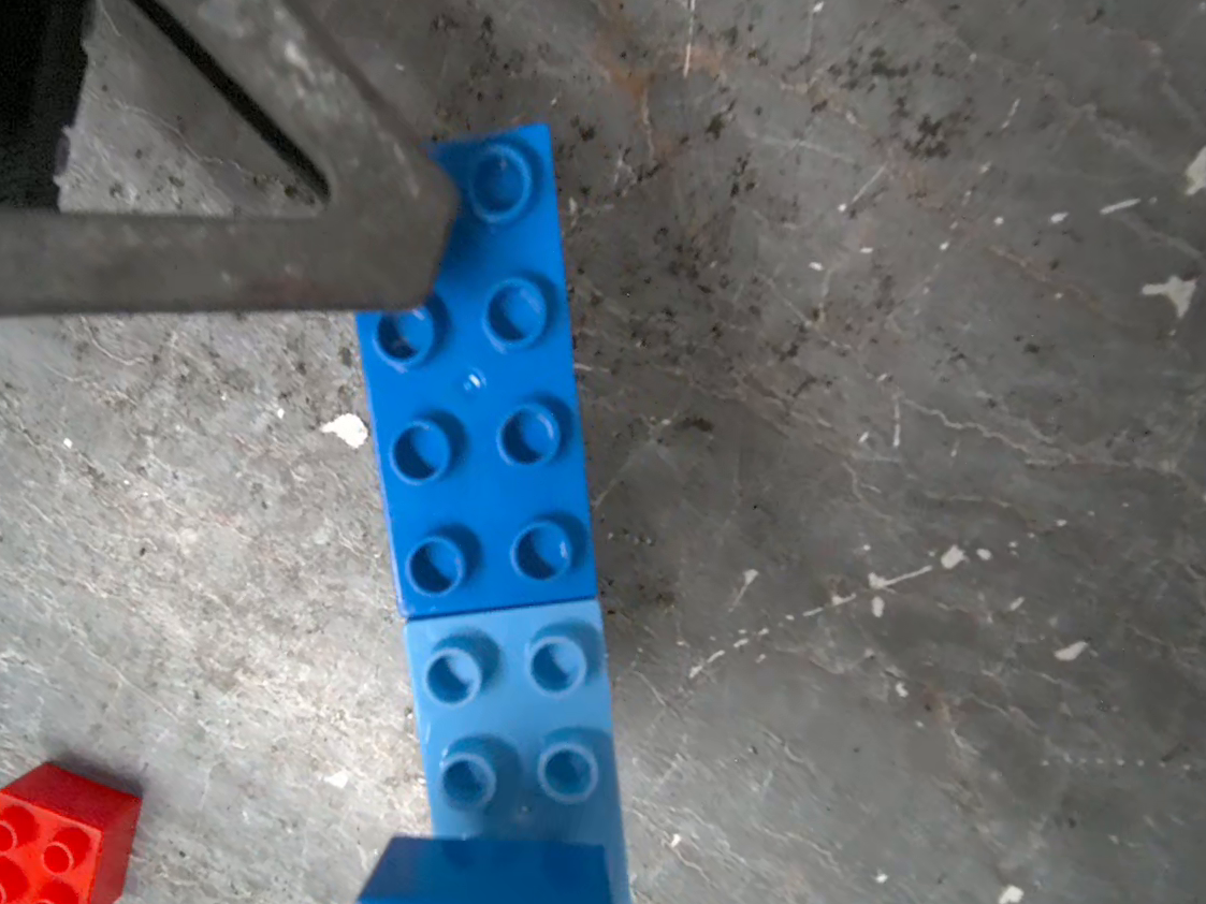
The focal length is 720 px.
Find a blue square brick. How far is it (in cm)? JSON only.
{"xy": [508, 671], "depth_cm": 11.2}
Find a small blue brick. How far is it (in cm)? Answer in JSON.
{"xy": [465, 362], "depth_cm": 10.4}
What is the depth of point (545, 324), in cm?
10.2
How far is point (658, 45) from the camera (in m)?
0.170
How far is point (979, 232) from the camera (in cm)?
16.9
